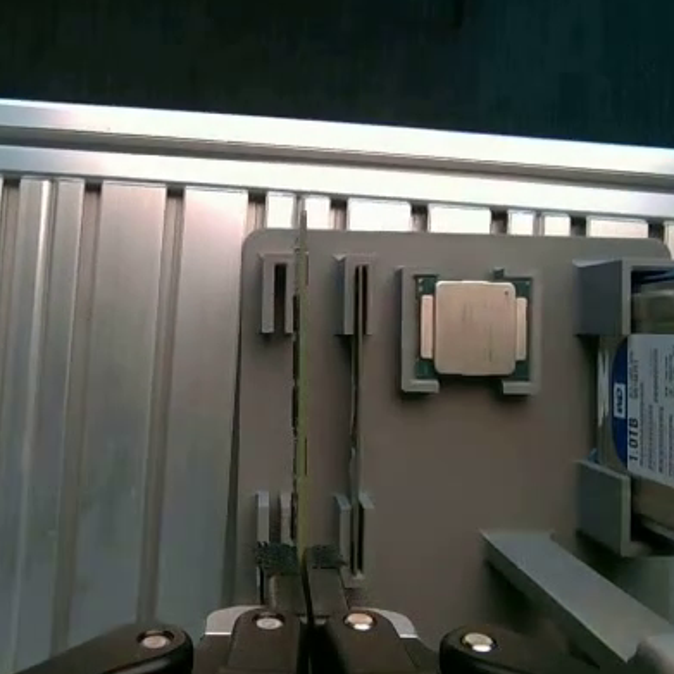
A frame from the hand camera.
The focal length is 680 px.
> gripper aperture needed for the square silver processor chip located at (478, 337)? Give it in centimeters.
4
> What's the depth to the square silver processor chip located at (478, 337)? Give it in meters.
0.31
